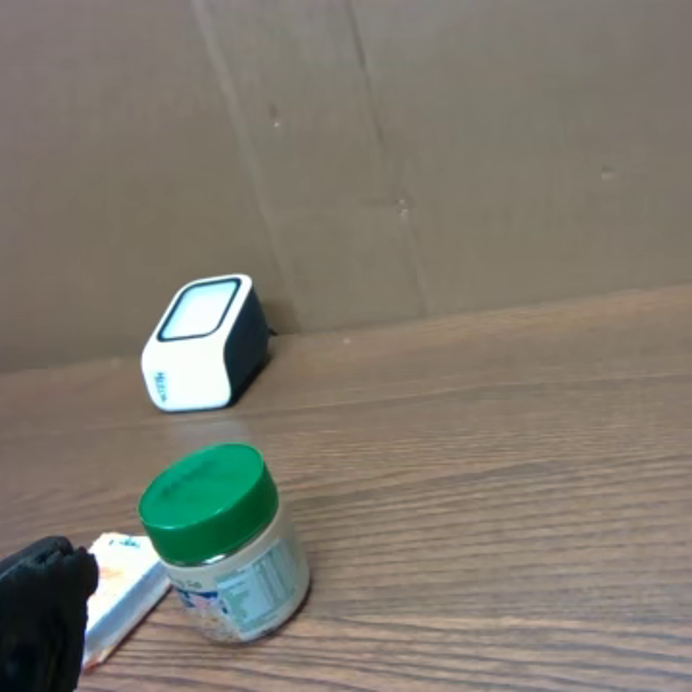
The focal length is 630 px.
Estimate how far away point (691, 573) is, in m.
0.301
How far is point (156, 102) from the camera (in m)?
0.617
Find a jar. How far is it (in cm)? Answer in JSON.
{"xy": [214, 516], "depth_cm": 29.1}
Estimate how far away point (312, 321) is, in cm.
69.7
